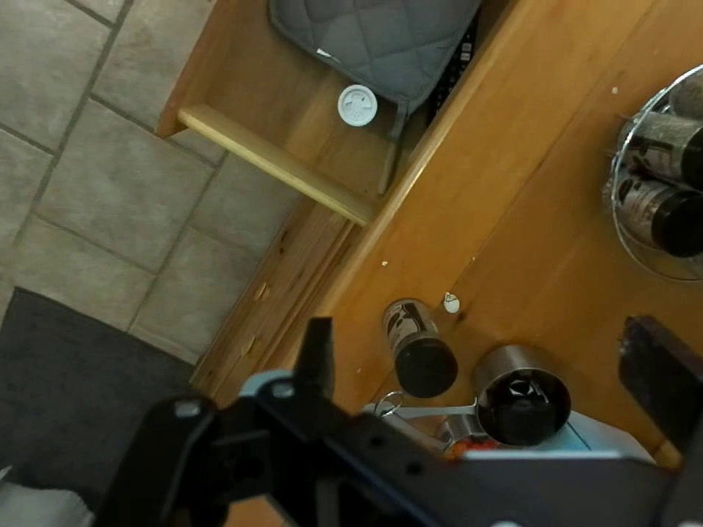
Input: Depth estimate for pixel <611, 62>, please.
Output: The camera is 408 mm from pixel <611, 62>.
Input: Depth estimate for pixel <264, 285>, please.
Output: The camera is 1151 mm from pixel <264, 285>.
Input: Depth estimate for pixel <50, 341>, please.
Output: The camera is 1375 mm from pixel <50, 341>.
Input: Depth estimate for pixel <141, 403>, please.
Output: The camera is 1456 mm from pixel <141, 403>.
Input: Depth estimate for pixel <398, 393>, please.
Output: The camera is 494 mm from pixel <398, 393>.
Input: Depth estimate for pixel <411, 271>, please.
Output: The camera is 455 mm from pixel <411, 271>.
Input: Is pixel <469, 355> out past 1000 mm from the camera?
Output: No
